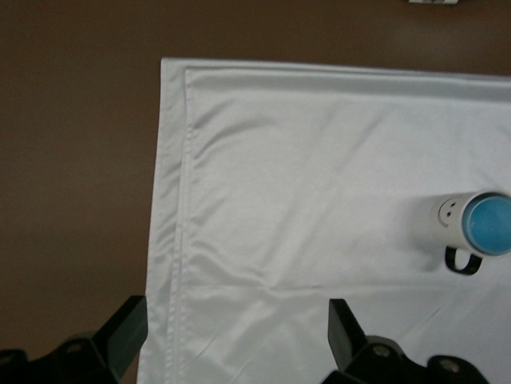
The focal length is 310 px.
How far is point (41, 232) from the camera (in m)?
0.509
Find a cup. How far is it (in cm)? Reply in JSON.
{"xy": [469, 222], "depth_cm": 41.2}
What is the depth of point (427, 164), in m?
0.503
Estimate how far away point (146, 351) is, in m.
0.498
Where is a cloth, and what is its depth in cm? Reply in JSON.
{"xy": [297, 170], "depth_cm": 50.6}
